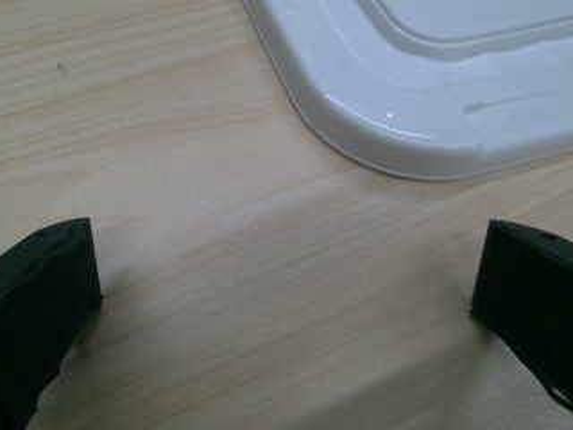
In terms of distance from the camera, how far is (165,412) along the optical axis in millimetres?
84

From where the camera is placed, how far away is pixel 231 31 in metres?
0.139

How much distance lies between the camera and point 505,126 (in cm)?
11.4

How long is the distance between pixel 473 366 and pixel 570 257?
3.8 centimetres

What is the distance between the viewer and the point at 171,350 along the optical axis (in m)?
0.090

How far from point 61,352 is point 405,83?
117 millimetres

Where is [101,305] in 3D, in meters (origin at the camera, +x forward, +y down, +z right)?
(0.093, 0.023, -0.046)

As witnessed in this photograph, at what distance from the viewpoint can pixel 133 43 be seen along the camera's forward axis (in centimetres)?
13.3

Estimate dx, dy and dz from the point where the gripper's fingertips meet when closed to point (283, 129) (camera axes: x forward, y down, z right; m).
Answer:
(0.007, -0.034, 0.000)

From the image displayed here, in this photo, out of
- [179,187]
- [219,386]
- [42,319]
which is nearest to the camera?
[42,319]

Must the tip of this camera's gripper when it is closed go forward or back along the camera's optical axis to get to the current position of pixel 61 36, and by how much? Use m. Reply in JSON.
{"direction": "forward", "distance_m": 0.019}

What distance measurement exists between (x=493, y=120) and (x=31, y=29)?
158 mm

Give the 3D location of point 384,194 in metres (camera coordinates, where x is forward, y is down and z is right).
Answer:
(0.114, -0.006, 0.027)

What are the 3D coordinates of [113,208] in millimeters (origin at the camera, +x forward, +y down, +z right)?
(105, -2, -48)

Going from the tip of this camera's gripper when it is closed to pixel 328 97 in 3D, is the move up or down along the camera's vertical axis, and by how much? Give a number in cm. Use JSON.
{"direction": "up", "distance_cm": 4.1}

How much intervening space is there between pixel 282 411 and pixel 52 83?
0.122m

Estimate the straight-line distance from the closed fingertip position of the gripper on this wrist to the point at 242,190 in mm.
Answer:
19

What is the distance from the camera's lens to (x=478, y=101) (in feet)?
0.382

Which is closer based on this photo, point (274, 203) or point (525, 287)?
point (525, 287)

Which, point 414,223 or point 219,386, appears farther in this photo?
point 414,223

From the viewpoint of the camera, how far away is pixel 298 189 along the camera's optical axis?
0.112 meters

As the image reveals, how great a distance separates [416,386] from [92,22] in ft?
0.513

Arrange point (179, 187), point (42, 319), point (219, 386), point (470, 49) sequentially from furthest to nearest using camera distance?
point (470, 49)
point (179, 187)
point (219, 386)
point (42, 319)

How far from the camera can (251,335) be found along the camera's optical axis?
0.093 metres

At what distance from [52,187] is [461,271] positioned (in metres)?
0.115

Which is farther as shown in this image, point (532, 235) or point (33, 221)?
point (33, 221)

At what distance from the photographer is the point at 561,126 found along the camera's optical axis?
11.8cm
